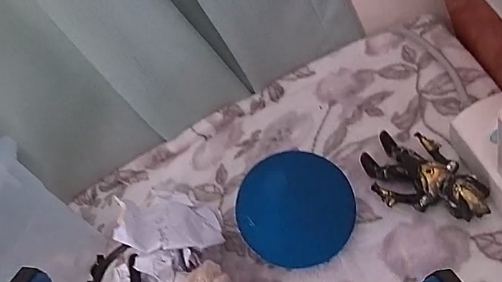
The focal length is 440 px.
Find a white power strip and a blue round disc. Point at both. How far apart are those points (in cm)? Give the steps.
White power strip: pixel (476, 126), depth ≈ 26.7 cm
Blue round disc: pixel (293, 200), depth ≈ 27.0 cm
Gap across the image ≈ 13.6 cm
Depth gap = 27.0 - 26.7 = 0.3 cm
Straight-line distance = sqrt(gap across the image^2 + depth gap^2) = sqrt(13.6^2 + 0.3^2) = 13.6 cm
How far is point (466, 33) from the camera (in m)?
0.340
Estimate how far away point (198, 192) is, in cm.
44.5
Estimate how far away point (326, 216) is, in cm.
27.0
